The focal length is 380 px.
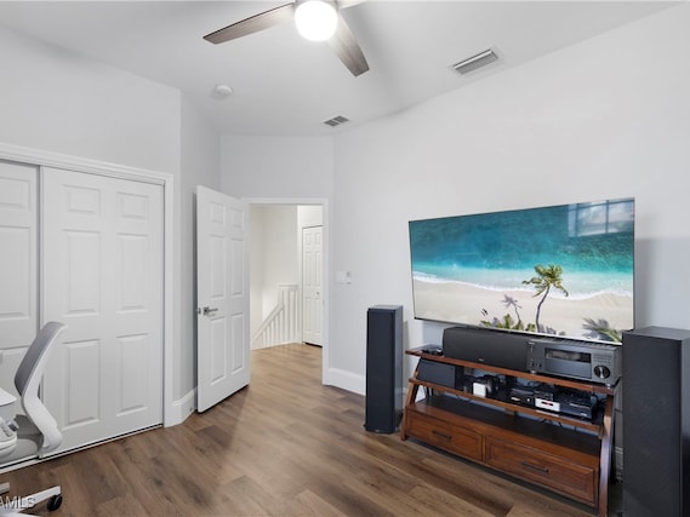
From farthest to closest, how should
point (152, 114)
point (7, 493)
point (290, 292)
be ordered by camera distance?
point (290, 292) → point (152, 114) → point (7, 493)

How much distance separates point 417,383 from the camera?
2.85 metres

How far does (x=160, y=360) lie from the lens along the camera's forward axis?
10.1 ft

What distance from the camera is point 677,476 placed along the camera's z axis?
5.70 ft

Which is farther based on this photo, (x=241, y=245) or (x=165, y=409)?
(x=241, y=245)

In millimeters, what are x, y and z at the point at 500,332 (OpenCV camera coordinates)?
(1022, 488, 2537)

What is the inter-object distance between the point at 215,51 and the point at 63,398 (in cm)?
257

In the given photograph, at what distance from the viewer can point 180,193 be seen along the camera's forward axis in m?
3.18

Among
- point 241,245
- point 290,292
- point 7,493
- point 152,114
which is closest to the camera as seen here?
point 7,493

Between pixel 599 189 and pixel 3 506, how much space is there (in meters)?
3.71

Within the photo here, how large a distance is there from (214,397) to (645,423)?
122 inches

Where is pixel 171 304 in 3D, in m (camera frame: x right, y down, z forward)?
(-1.42, 0.38, 3.10)

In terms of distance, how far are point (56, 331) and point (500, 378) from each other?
8.78ft

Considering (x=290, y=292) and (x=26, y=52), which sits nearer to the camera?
(x=26, y=52)

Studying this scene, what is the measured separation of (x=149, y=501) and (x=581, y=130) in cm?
343

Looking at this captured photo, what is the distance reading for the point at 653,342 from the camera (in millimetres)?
1809

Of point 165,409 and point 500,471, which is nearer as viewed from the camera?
point 500,471

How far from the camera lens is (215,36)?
198 centimetres

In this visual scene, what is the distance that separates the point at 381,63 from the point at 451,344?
2.04 m

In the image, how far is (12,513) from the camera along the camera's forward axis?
167cm

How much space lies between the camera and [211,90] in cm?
310

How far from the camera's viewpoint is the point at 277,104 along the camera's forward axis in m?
3.35

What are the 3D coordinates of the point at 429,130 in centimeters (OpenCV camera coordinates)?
(73, -111, 331)
